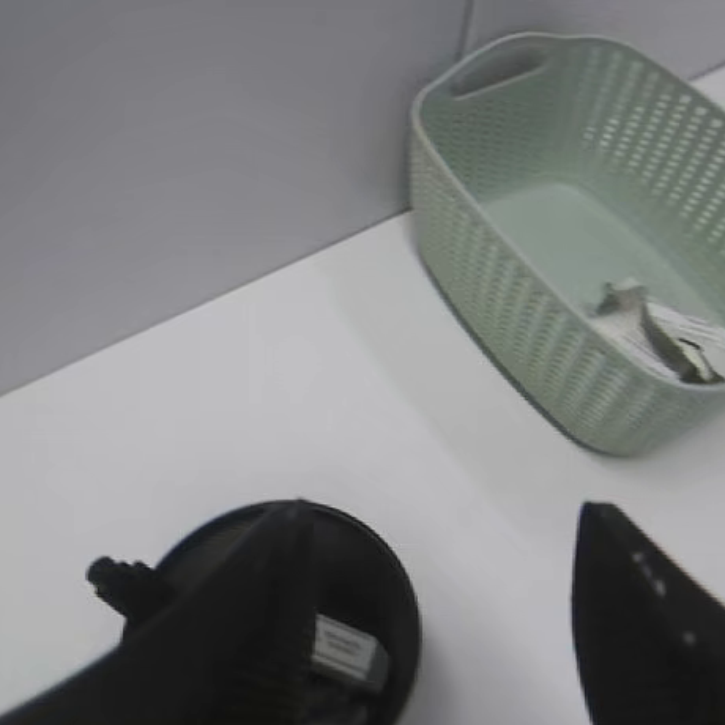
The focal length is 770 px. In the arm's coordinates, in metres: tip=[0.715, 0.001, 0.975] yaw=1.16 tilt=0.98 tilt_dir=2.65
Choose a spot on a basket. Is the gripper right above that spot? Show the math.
Basket: at (576, 172)
Going straight down, the gripper lands at: (392, 695)
Error right in the image ≈ 0.106 m
Error up in the image ≈ 0.309 m
Image right, in the arm's axes = (cos(yaw), sin(yaw)) = (cos(1.16), sin(1.16)) = (0.399, 0.917)
Image up, in the arm's axes = (-sin(yaw), cos(yaw)) = (-0.917, 0.399)
Move = error right * image right + error up * image up = 0.106 * (0.399, 0.917) + 0.309 * (-0.917, 0.399) = (-0.241, 0.220) m
New position = tip + move = (0.715, 0.001) + (-0.241, 0.220) = (0.474, 0.221) m
Length of the move = sqrt((-0.241)^2 + 0.220^2) = 0.326 m
Lined up (within 0.02 m)? 0.326 >= 0.02, so no
